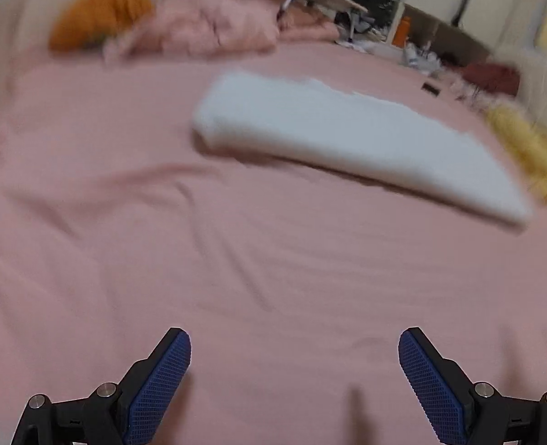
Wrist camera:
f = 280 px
**Let me know the depth of the cloth at [353, 140]. Answer in millimeters. Use a full sentence.**
The cloth at [353, 140] sits 302 mm from the camera.

**How much farther off is pixel [418, 44] than pixel [519, 206]? Answer in millimeters. Use a full sentence.**
Along the depth axis, pixel [418, 44] lies beyond pixel [519, 206] by 1048 mm.

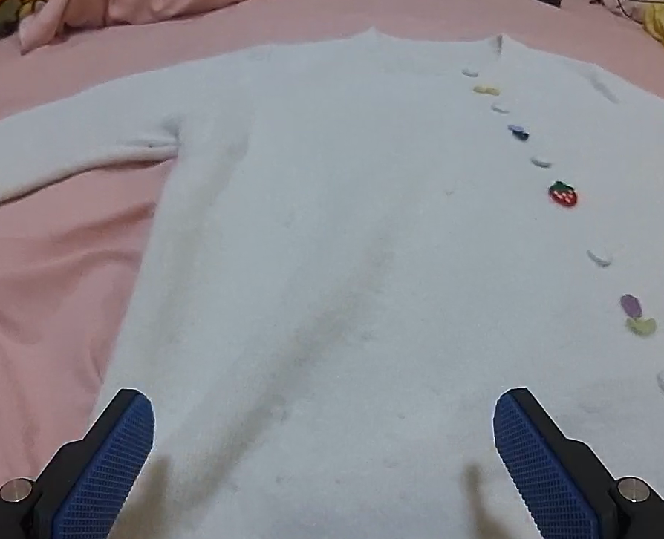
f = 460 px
**Let me know the depth of pixel [392, 234]. Answer in millimeters. Use a full sentence.**
Pixel [392, 234] sits 229 mm from the camera.

**How much farther off is pixel [282, 56] than pixel [192, 121]? Answer in millimeters. Use a full sentence.**
Along the depth axis, pixel [282, 56] lies beyond pixel [192, 121] by 127 mm.

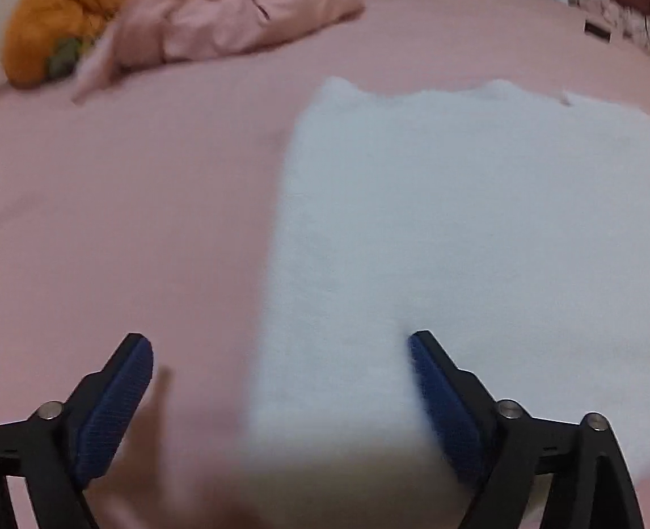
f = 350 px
**Let me know the depth of the pink bedsheet at [106, 226]. Answer in millimeters. Use a full sentence.**
The pink bedsheet at [106, 226] sits 185 mm from the camera.

**How much farther off is the orange cushion at [61, 21] than pixel [478, 288]? Answer in millimeters. Use a full sentence.**
Along the depth axis, the orange cushion at [61, 21] lies beyond pixel [478, 288] by 214 mm.

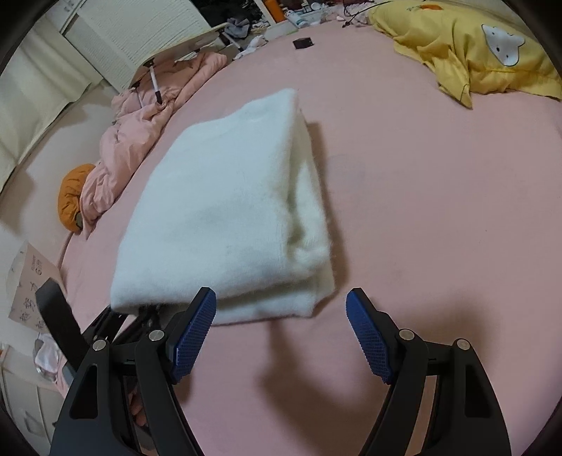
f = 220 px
**Let me know the depth of pixel [416, 107]. Answer in millimeters. Use a full sentence.**
Pixel [416, 107] sits 189 mm from the camera.

**How much farther off is pixel [189, 114] than pixel [449, 177]? Answer in millimeters. Use a full sentence.**
Along the depth axis, pixel [189, 114] lies beyond pixel [449, 177] by 454 mm.

